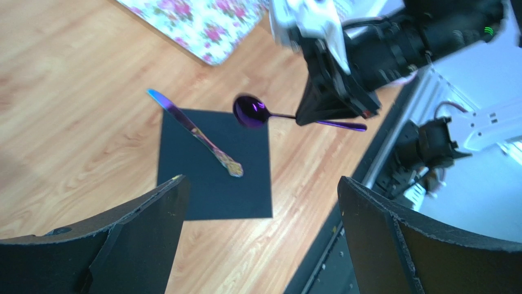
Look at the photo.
Operator: For alignment with the utensil near (233, 165), what lateral step should the arm take, in mm?
Robot: left by 58
Operator: how much left or right till im lined up with the spoon near (253, 114)
(Unit: mm)
Robot: left by 14
